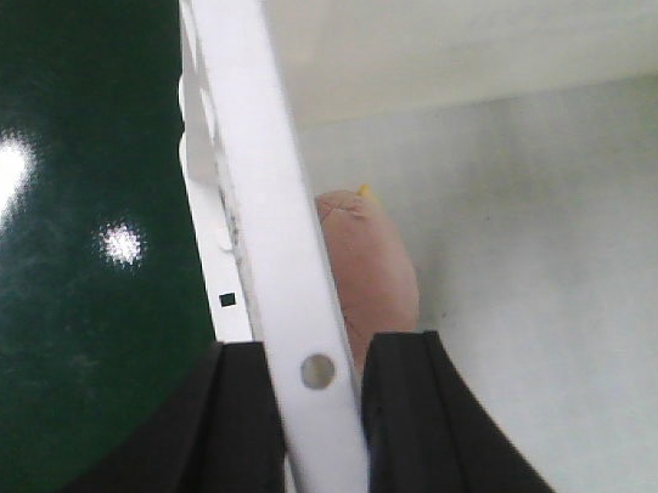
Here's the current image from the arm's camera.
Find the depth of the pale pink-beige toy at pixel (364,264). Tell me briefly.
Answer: Estimated at 11.5 inches.
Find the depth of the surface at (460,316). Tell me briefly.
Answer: Estimated at 13.8 inches.
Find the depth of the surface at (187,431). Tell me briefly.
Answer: Estimated at 3.2 inches.
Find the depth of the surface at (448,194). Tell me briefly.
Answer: Estimated at 14.4 inches.
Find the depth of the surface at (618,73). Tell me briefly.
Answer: Estimated at 15.5 inches.
